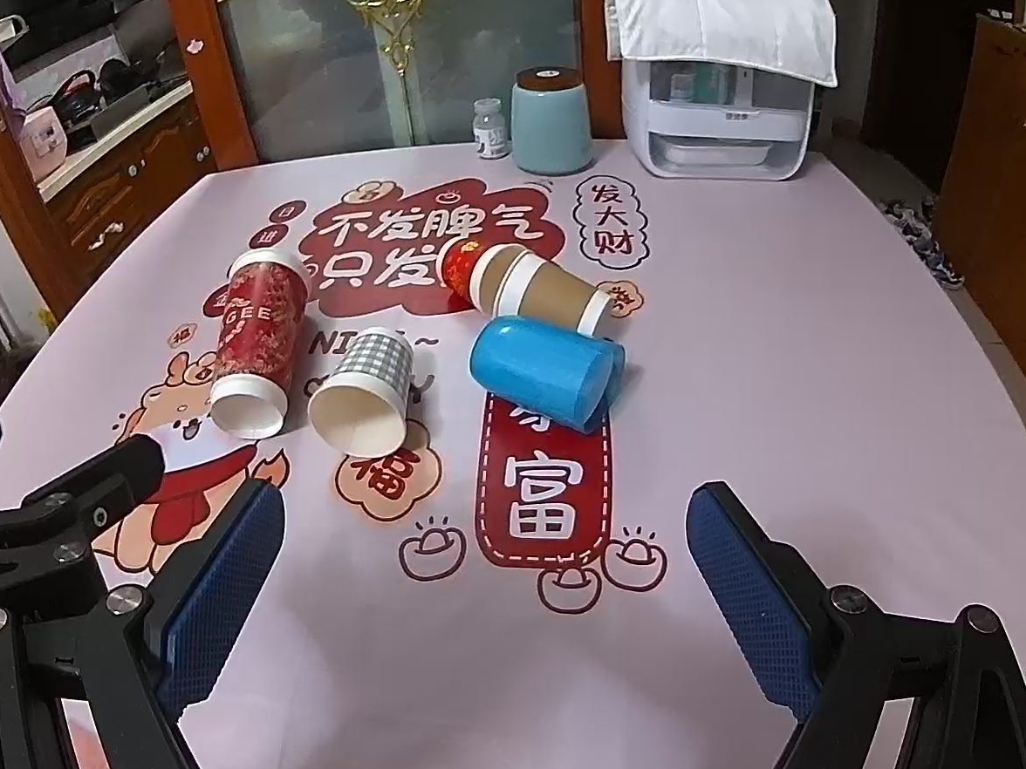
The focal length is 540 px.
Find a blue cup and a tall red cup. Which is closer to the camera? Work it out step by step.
Blue cup: pixel (560, 374), depth ≈ 36.6 cm
Tall red cup: pixel (265, 303), depth ≈ 43.4 cm
Depths: 36.6 < 43.4
Answer: blue cup
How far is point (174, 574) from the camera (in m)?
0.08
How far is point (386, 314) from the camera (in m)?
0.52
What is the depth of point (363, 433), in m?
0.38
